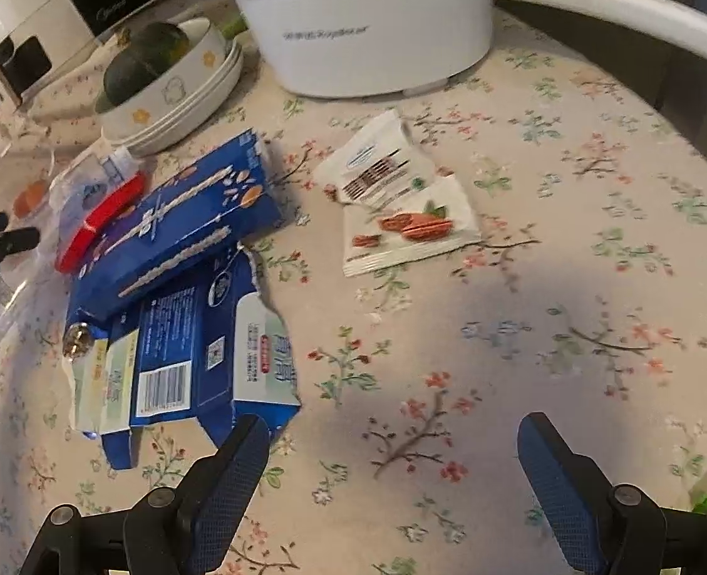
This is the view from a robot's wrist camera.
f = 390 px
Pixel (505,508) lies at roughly 14.3 cm from the camera.
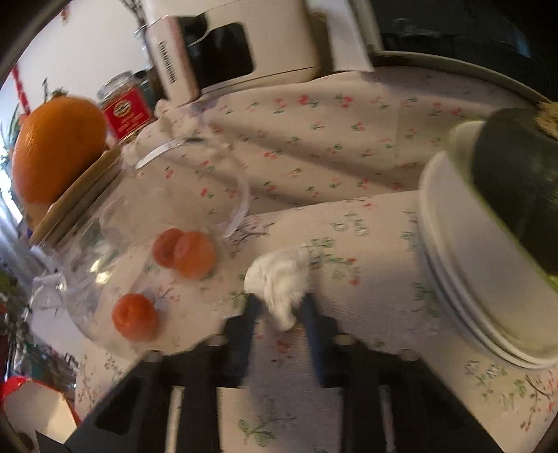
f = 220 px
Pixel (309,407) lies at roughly 8.2 cm from the camera.
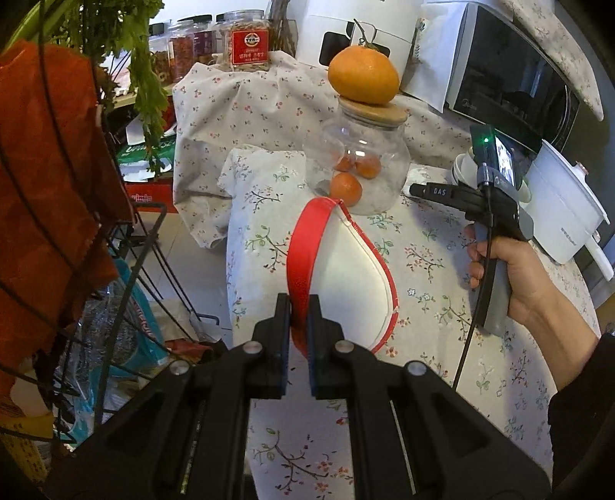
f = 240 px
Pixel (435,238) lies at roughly 27.4 cm from the camera.
